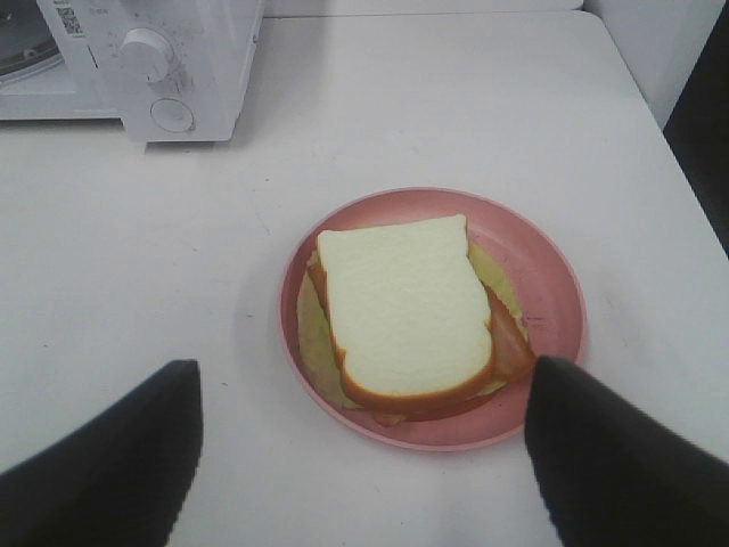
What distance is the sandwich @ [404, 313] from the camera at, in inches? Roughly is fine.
around 14 in
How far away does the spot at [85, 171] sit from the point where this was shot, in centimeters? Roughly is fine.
around 51 cm
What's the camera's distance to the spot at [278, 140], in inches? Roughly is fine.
around 21 in
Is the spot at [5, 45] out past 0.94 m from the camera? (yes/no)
no
